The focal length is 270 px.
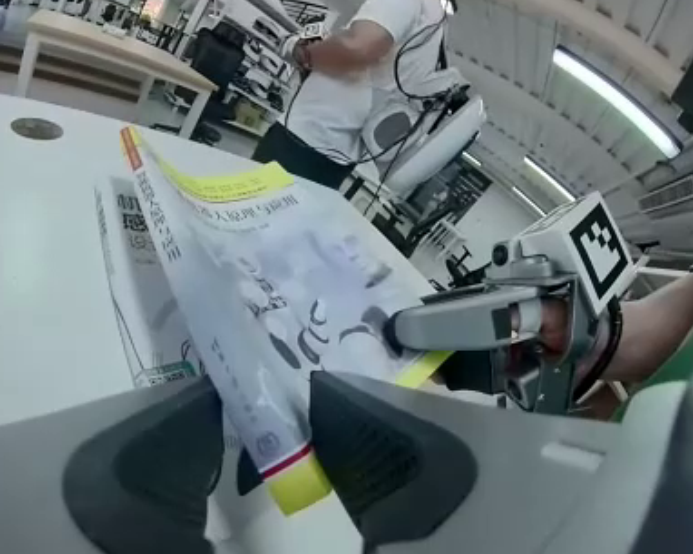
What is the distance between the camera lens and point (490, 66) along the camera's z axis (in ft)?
9.970

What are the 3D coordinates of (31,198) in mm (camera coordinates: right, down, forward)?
(-209, -49, 100)

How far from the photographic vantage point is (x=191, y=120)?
119.6cm

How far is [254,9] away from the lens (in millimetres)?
2505

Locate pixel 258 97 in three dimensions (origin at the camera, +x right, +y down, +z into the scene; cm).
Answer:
(-113.9, -260.9, 330.3)

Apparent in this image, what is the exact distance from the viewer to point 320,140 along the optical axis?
80.4cm

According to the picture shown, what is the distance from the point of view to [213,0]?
2.078 metres

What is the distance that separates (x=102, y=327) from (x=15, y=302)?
48 mm

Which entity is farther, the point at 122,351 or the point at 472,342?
the point at 472,342

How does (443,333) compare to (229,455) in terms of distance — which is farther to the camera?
(443,333)

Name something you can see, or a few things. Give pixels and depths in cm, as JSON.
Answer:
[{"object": "white printed book", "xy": [140, 302], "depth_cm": 12.8}]

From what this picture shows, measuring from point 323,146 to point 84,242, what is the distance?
0.807m

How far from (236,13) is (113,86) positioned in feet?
6.175

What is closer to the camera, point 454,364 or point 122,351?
point 122,351

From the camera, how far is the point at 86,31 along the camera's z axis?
544 millimetres

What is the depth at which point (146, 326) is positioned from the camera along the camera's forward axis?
0.122 metres

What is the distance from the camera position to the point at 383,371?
17.7 cm

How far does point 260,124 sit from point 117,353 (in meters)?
4.469
